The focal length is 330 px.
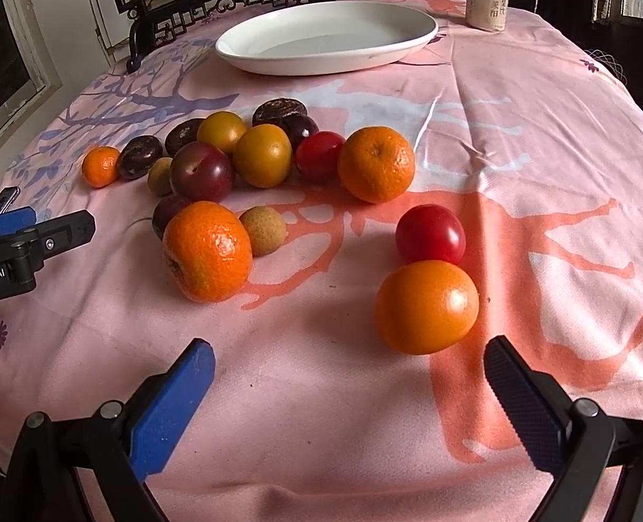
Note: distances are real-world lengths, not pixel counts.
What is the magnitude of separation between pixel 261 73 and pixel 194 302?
22.6 centimetres

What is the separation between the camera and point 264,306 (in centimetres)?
14.9

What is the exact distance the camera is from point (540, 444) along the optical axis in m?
0.060

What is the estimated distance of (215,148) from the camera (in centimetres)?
17.7

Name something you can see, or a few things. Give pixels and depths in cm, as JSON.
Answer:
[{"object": "can", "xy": [487, 2], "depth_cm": 31.0}, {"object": "pink floral tablecloth", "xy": [540, 125], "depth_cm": 19.8}, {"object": "orange", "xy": [426, 307], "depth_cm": 10.6}, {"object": "small longan", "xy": [264, 230], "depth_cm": 15.2}, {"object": "red plum", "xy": [430, 234], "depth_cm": 12.9}]

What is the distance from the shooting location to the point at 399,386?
11.9cm

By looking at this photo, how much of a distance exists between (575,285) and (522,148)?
11.0 centimetres

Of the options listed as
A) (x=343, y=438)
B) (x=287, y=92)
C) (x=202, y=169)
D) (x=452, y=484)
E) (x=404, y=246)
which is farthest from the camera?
(x=287, y=92)

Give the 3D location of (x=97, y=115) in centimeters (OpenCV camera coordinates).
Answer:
(-32.4, -19.8, 34.6)

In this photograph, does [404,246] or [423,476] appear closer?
[423,476]

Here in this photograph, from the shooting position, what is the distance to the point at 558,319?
0.117 m

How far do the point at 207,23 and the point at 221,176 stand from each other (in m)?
0.581

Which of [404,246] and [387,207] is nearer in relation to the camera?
[404,246]

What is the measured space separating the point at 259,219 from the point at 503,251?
12.1 centimetres

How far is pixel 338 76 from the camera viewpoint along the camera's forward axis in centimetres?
26.6

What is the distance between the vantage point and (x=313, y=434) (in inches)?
4.43

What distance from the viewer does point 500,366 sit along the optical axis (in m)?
0.091

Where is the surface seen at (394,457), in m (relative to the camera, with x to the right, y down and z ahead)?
(0.025, 0.073, 0.103)
